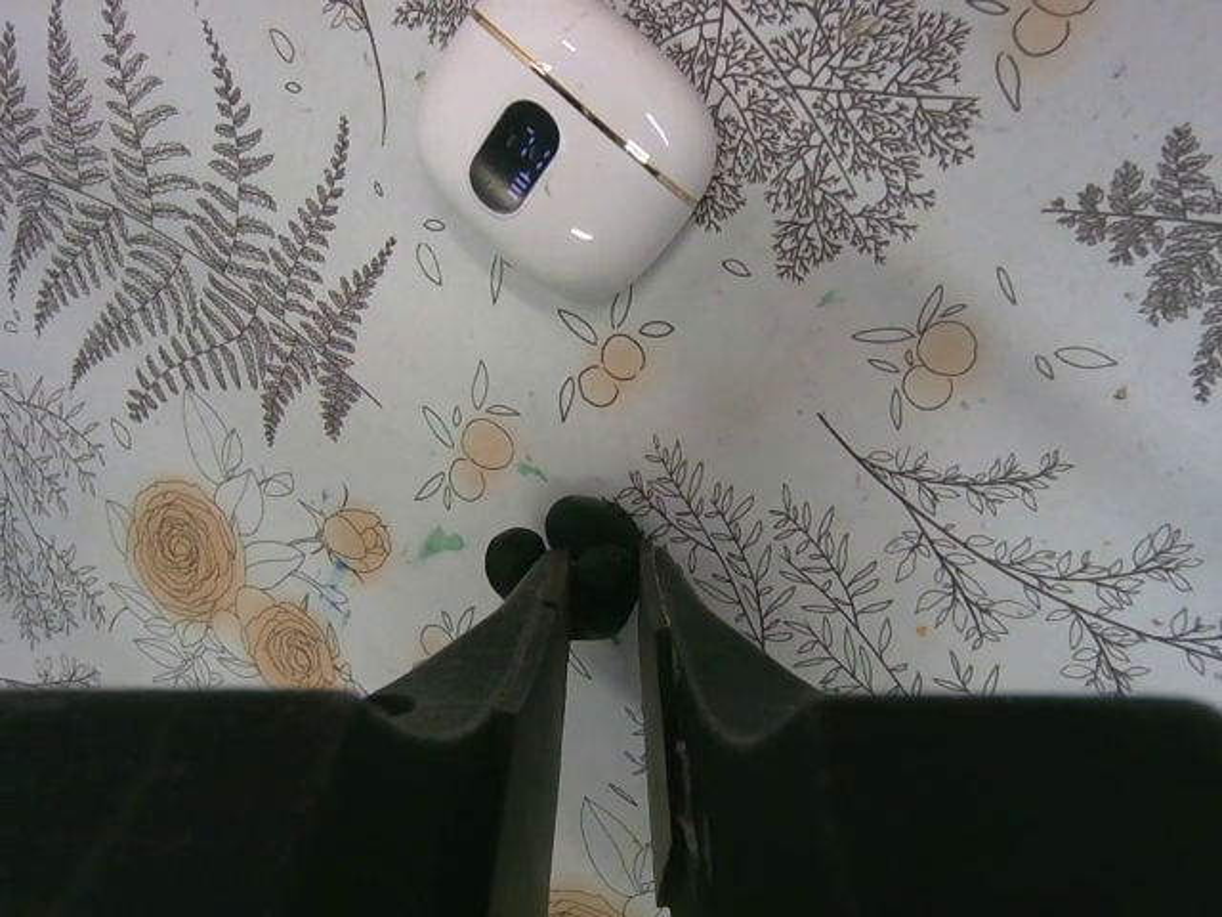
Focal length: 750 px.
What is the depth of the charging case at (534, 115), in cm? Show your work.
True span ≈ 5.1 cm
Edges: (450, 46), (676, 231)
Span in pixels = sqrt((676 - 450)^2 + (231 - 46)^2) = 292 px
Depth = focal length * true span / span in pixels = 750 * 5.1 / 292 = 13.1 cm
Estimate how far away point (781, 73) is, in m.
0.134
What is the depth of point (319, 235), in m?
0.170
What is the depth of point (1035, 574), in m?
0.136
